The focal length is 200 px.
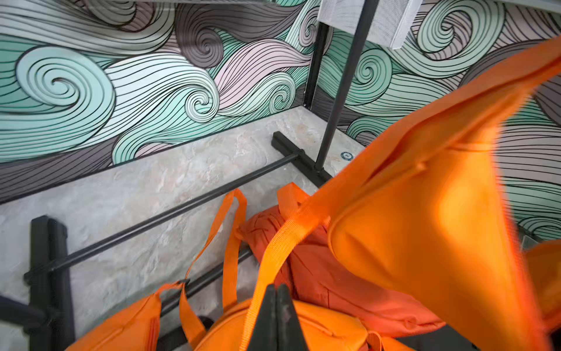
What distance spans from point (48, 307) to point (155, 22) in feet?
1.74

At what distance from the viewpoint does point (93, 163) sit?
50.9cm

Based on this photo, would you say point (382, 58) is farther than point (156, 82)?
Yes

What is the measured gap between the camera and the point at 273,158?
60.8 cm

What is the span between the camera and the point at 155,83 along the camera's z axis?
19.89 inches

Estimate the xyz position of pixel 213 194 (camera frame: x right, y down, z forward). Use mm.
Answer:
(-153, 35, 478)

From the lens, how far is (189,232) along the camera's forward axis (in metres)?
0.41

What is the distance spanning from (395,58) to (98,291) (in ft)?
2.90

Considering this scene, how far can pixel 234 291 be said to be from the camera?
341 mm

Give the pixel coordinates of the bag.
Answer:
[440,198]

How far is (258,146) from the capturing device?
637mm

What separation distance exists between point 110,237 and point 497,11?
3.015ft

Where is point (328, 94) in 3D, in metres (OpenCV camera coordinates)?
(0.216, -0.331, 0.818)

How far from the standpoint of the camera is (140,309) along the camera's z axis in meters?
0.27

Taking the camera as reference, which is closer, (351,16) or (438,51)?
(438,51)

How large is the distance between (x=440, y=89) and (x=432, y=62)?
0.07 m

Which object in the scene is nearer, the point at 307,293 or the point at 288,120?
the point at 307,293

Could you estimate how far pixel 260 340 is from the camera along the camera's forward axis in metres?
0.06
